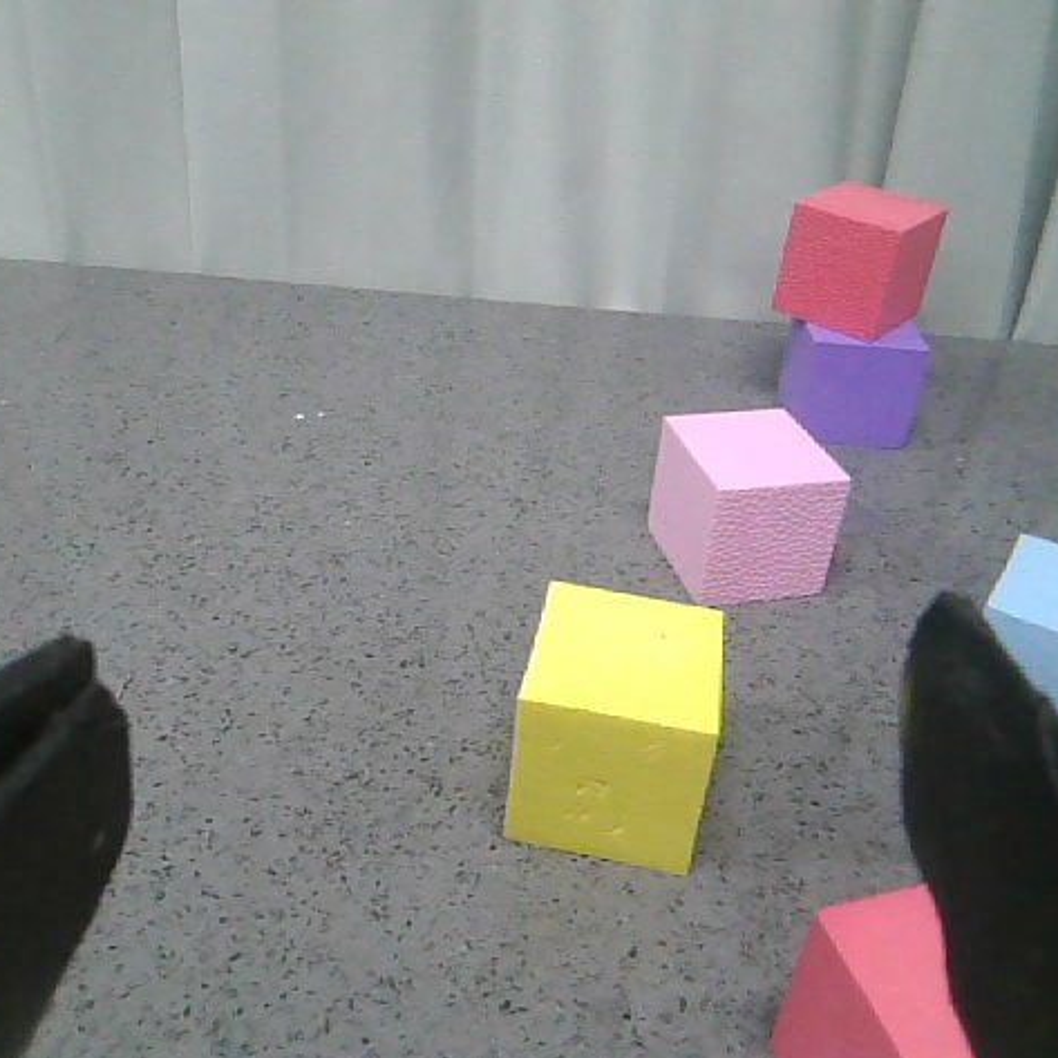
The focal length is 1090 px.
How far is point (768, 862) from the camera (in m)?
0.358
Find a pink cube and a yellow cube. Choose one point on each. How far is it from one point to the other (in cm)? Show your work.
Pink cube: pixel (748, 493), depth: about 44.2 cm
Yellow cube: pixel (622, 687), depth: about 33.1 cm
Offset across the image: about 8.2 cm
Depth offset = 44.2 - 33.1 = 11.1 cm
Straight-line distance = sqrt(offset across the image^2 + depth offset^2) = sqrt(8.2^2 + 11.1^2) = 13.8 cm
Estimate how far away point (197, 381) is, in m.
0.608
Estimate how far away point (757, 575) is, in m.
0.469
